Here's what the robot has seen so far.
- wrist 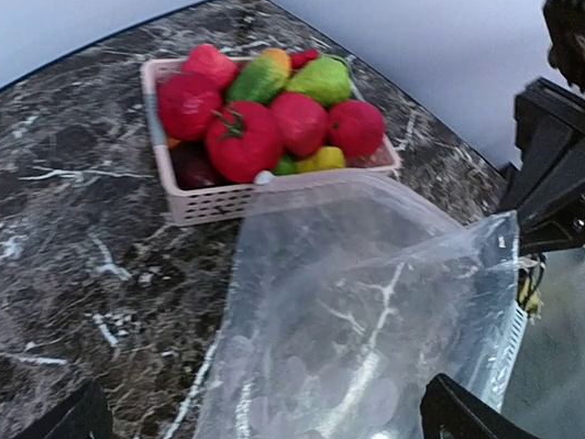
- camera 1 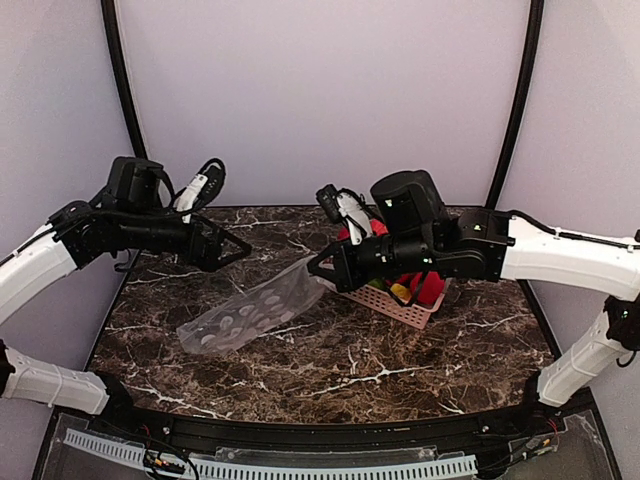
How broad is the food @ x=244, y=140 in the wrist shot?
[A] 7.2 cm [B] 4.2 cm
A
